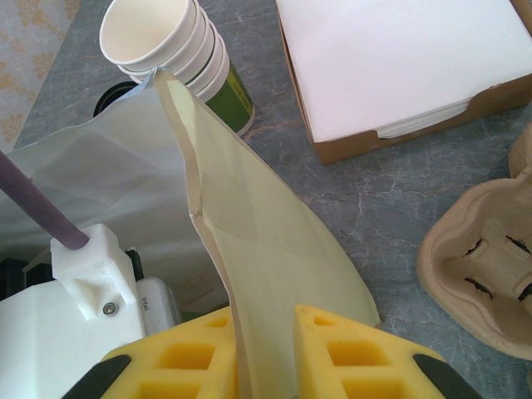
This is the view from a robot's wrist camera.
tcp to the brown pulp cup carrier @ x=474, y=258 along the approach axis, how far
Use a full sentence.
The axial distance from the jaws to the brown pulp cup carrier @ x=474, y=258 is 14.1 centimetres.
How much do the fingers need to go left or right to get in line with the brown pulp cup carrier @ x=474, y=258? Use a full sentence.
The lateral offset of the brown pulp cup carrier @ x=474, y=258 from the gripper fingertips is 16.3 centimetres right.
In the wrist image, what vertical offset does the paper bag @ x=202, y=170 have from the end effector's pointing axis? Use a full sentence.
To line the gripper up with the paper bag @ x=202, y=170 in its own frame, it must move 4.0 centimetres up.
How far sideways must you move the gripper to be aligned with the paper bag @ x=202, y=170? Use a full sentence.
The horizontal offset in the image from the tool tip to the paper bag @ x=202, y=170 is 1.9 centimetres left.
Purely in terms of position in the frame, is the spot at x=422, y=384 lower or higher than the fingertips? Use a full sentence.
The spot at x=422, y=384 is lower in the frame.
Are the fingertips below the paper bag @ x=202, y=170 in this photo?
Yes.
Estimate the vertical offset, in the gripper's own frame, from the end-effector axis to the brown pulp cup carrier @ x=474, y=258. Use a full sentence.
For the arm to point straight at the brown pulp cup carrier @ x=474, y=258, its up/down shift in the gripper's own frame is 8.4 centimetres down.
